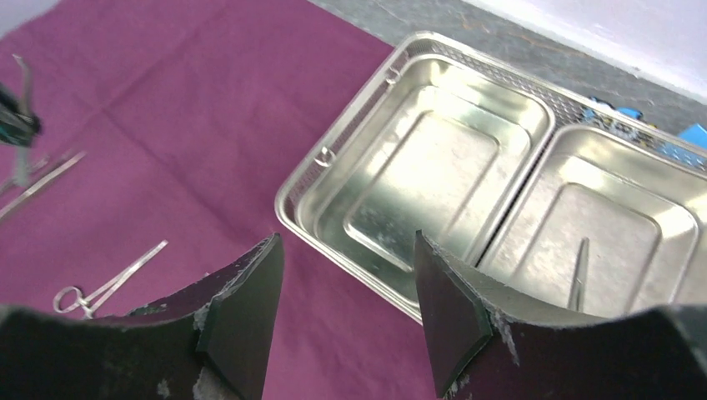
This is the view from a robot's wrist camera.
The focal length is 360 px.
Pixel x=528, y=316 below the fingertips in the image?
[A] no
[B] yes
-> B
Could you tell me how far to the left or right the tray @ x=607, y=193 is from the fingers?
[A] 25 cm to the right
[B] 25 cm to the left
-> A
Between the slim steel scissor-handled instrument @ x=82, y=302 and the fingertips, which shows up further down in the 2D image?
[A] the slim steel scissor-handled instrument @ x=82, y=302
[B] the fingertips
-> A
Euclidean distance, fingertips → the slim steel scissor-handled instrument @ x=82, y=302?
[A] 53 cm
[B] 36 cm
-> B
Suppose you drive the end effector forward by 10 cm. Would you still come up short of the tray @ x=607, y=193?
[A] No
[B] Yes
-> B
